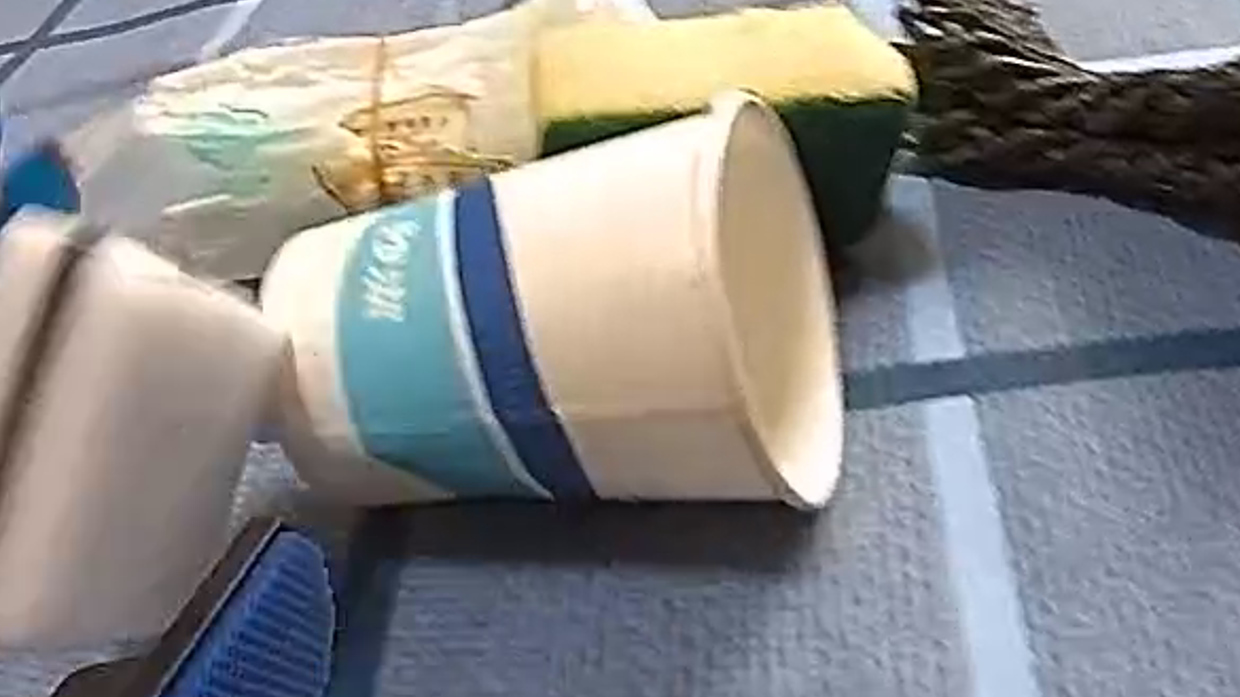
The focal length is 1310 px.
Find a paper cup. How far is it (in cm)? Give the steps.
Position in the image: (605, 320)
Edge pixels: (525, 166), (579, 497)
Apparent size = sqrt((579 - 525)**2 + (497 - 166)**2) = 335 px
Real size ~ 5.2 cm
Distance = focal length * real size / apparent size = 1310 * 5.2 / 335 = 20.3 cm
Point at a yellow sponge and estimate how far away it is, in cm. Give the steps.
Position in the image: (817, 64)
Edge pixels: (545, 31), (899, 142)
Apparent size = sqrt((899 - 545)**2 + (142 - 31)**2) = 371 px
Real size ~ 7.0 cm
Distance = focal length * real size / apparent size = 1310 * 7.0 / 371 = 24.7 cm
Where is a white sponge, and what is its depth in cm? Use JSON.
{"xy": [111, 388], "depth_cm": 15.2}
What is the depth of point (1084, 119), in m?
0.275
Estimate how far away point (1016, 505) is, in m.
0.214
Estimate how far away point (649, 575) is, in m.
0.211
